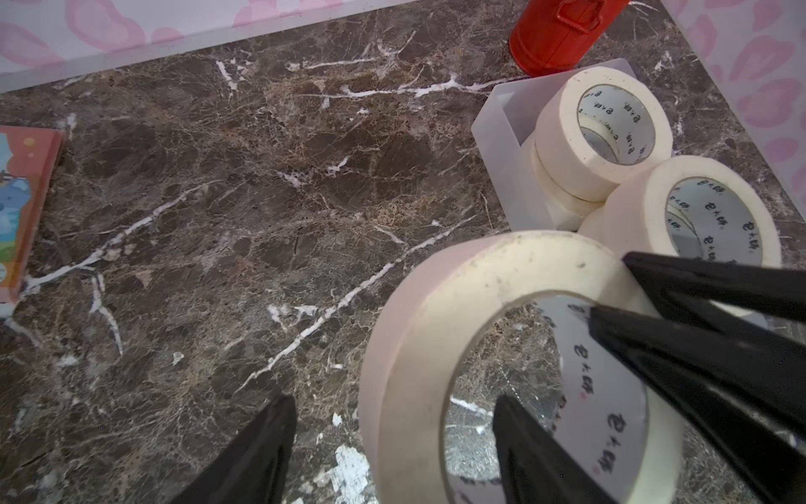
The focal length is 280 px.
Input: If this photo were turned upside down, which would then appear higher in it: the roll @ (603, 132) or the art tape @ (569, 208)?
Output: The art tape
Input: Which of the roll or the art tape has the larger y coordinate if y increases upward in the image?
Output: The roll
